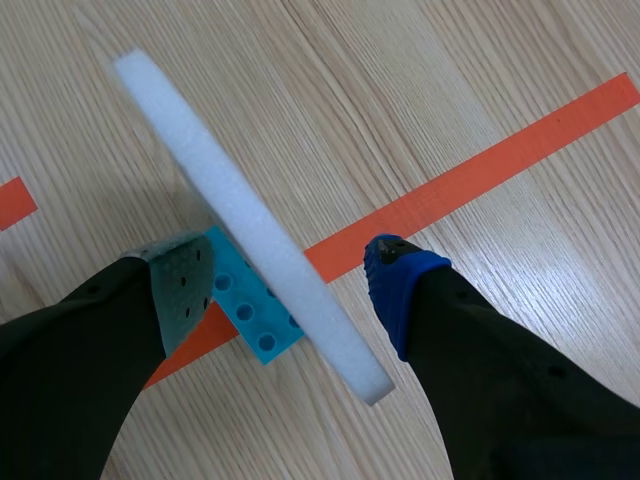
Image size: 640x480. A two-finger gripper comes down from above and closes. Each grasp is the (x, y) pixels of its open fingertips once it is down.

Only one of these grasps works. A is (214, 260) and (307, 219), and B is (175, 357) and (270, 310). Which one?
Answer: A

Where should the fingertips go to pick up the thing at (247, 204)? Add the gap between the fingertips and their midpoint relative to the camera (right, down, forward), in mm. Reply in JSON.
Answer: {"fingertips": [[207, 262], [292, 198]], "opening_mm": 37, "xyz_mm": [-26, -3, 137]}

